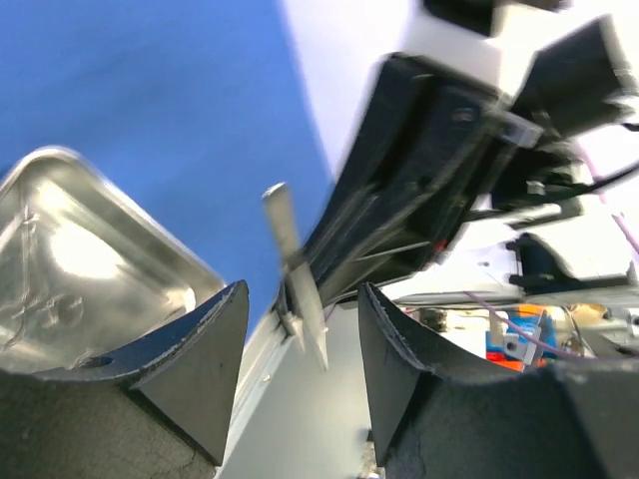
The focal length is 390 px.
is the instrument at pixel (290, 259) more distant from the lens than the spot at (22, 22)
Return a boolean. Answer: False
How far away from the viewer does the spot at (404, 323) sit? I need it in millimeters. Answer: Depth: 100 millimeters.
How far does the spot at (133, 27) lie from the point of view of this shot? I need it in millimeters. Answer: Somewhere near 399 millimeters.
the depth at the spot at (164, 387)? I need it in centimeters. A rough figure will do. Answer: 7 centimeters.
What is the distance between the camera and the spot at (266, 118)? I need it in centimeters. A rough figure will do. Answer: 62 centimeters from the camera.
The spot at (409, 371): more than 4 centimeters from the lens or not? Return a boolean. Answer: True
